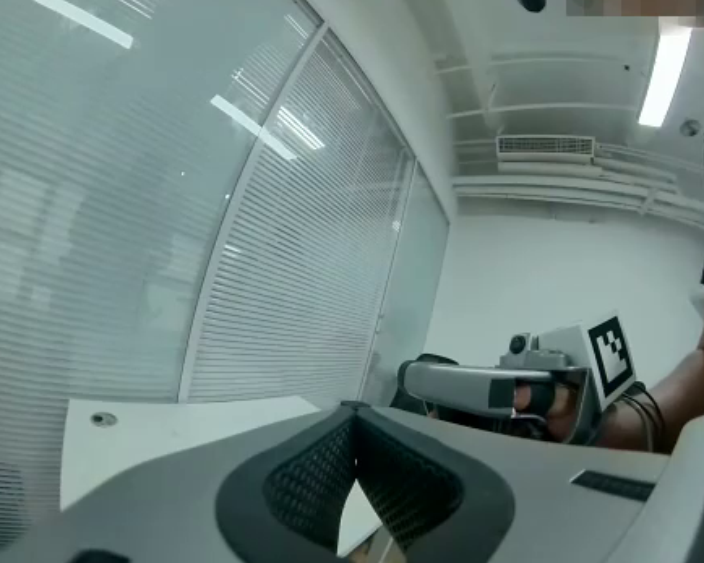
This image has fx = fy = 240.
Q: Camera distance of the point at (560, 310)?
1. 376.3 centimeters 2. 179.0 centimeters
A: 2
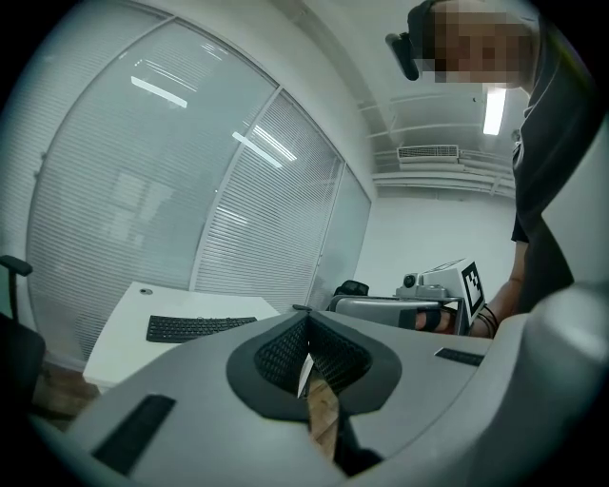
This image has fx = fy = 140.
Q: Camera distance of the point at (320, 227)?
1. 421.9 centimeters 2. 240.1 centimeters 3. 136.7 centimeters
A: 3
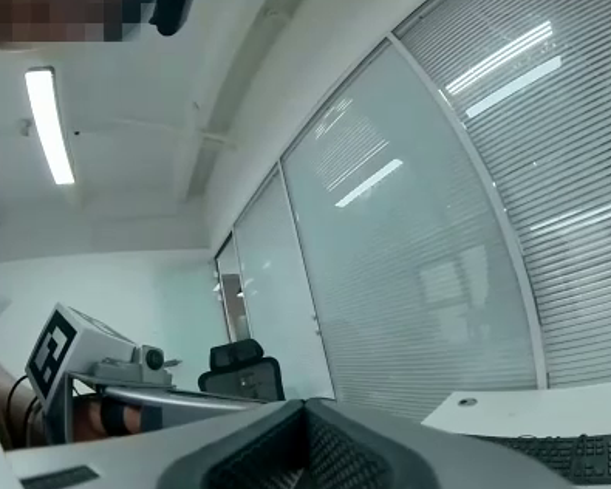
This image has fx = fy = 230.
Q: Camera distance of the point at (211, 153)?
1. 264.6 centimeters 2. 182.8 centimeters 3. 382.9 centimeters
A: 1
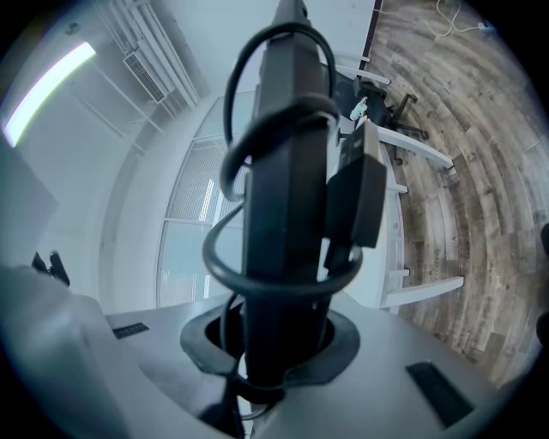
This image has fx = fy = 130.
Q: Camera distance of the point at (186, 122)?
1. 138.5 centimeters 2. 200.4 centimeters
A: 1
